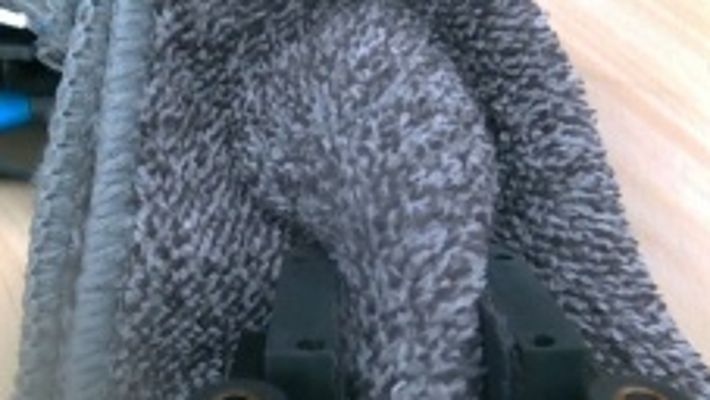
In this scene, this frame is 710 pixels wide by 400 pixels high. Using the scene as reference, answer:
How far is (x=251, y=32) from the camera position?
0.301 feet

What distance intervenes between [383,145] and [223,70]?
0.93 inches

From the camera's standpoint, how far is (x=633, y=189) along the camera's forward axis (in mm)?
167

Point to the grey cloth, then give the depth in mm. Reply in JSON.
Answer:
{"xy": [348, 164], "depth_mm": 85}

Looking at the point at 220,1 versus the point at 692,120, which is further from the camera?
the point at 692,120

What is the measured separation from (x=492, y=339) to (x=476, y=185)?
0.067ft

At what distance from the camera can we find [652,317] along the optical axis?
92 mm

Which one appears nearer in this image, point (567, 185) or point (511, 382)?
point (511, 382)

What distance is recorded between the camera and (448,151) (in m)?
0.084

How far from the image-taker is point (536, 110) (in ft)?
0.313

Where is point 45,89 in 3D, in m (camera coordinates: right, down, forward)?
(-0.063, -0.023, 0.138)

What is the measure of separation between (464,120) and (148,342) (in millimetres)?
48

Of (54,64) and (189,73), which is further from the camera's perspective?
(54,64)

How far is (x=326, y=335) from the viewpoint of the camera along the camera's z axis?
0.225ft

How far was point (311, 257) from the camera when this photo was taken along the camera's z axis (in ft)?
0.279

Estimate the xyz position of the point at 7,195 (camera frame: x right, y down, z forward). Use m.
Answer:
(-0.080, -0.001, 0.155)

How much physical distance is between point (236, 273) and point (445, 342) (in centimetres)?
2.8

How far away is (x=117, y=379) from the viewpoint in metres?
0.080
